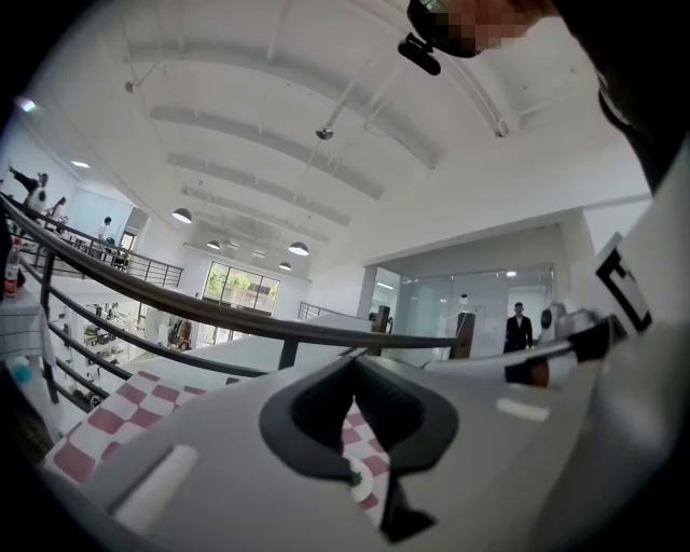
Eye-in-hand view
Would you say the surface at (422, 199) or the surface at (355, 218) is farther from the camera? Reply in plain English. It would be the surface at (355, 218).
Would you say the surface at (251, 270) or the surface at (297, 157) is farther from the camera? Reply in plain English. It would be the surface at (251, 270).
Would you say the surface at (479, 146) or the surface at (454, 304) is farther from the camera? Reply in plain English. It would be the surface at (454, 304).
Tell me how far into the scene the surface at (381, 271) sits, measured from the camera. Reply in plain English. 14.5 feet or so.
Quick check: how far is the surface at (381, 271) from the surface at (297, 157)? Reply in plain English. roughly 10.9 feet
